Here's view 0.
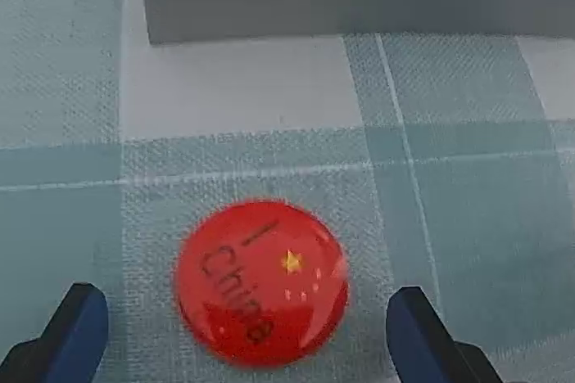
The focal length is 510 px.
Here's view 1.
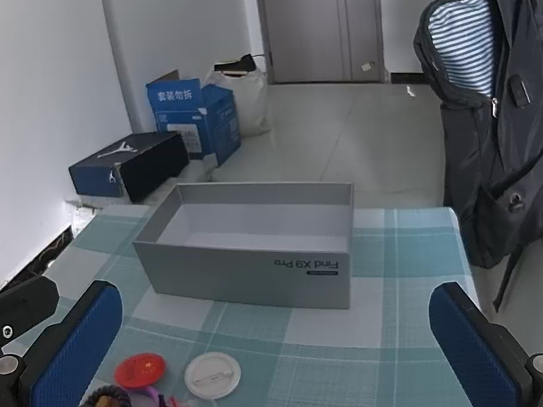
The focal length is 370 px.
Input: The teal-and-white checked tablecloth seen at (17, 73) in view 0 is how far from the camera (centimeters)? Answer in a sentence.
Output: It's 14.6 cm away.
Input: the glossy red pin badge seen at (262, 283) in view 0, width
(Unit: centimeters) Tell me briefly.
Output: 4.4 cm
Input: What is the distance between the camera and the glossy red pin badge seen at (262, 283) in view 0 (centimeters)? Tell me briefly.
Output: Estimated at 12.1 cm.
